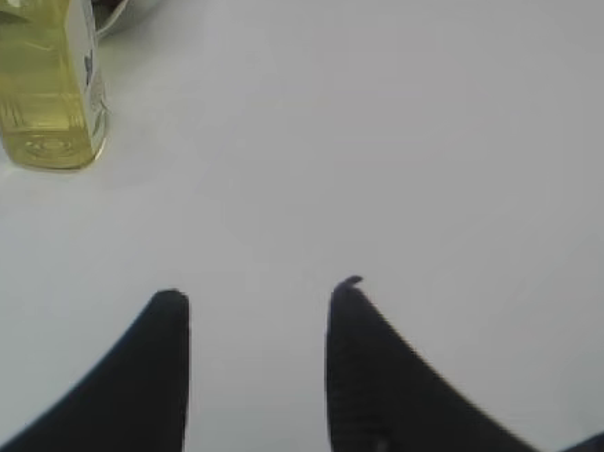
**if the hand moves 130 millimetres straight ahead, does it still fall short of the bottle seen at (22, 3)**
yes

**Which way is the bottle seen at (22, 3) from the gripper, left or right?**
left

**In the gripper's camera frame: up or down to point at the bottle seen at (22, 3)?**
up

